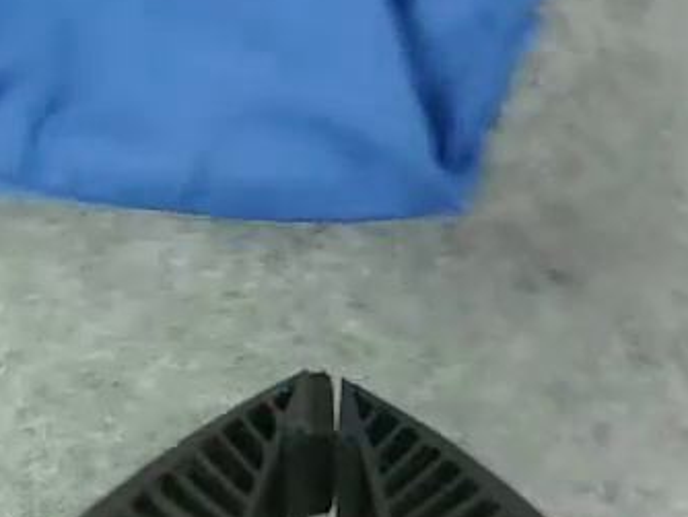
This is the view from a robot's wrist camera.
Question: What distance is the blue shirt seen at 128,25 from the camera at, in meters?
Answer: 0.238 m

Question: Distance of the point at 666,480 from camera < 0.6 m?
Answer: Yes

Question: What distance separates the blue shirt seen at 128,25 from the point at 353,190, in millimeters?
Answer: 71 mm

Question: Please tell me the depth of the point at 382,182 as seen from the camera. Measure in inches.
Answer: 9.7 in

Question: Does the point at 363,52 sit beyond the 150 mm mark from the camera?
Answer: Yes

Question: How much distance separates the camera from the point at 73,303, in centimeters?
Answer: 24.0 cm

